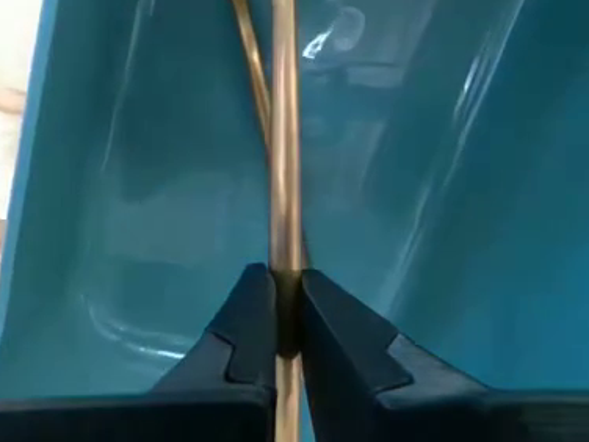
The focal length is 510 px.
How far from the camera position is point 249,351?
2.67 inches

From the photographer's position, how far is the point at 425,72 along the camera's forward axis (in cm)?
16.4

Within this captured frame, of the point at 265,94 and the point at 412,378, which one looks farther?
the point at 265,94

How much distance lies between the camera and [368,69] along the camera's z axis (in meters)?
0.161

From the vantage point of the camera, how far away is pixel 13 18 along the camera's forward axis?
0.137 metres

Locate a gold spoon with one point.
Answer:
(278, 105)

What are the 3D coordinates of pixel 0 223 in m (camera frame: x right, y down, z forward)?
(-0.098, 0.001, 0.160)

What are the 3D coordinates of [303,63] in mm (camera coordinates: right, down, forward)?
(2, -49, 157)

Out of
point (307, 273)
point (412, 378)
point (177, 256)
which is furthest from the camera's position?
point (177, 256)

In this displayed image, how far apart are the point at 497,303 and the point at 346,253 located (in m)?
0.051

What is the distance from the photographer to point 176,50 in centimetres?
14.9

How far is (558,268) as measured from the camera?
0.142 m

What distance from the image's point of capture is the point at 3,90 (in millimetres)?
144

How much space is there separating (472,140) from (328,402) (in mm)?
120

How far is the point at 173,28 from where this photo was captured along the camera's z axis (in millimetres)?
146

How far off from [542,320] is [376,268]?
5.8cm

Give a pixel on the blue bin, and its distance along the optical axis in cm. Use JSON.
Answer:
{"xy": [491, 217], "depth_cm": 16.5}

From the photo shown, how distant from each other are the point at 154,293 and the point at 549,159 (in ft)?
0.439

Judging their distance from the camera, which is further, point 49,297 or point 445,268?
point 445,268
